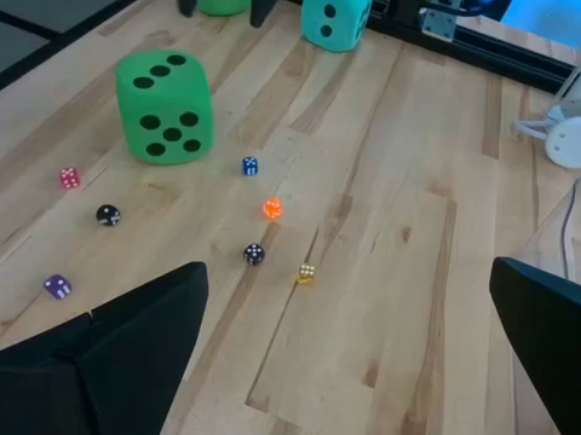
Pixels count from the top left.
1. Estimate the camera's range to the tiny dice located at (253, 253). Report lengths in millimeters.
339 mm, roughly.
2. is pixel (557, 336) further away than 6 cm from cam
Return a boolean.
True
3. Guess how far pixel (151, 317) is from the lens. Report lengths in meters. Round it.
That's 0.08 m.
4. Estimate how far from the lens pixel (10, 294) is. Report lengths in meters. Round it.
Pixel (10, 294) sits about 0.31 m away.
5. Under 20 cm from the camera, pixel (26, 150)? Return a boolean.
False
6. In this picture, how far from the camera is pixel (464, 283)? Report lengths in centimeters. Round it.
Around 36 cm.
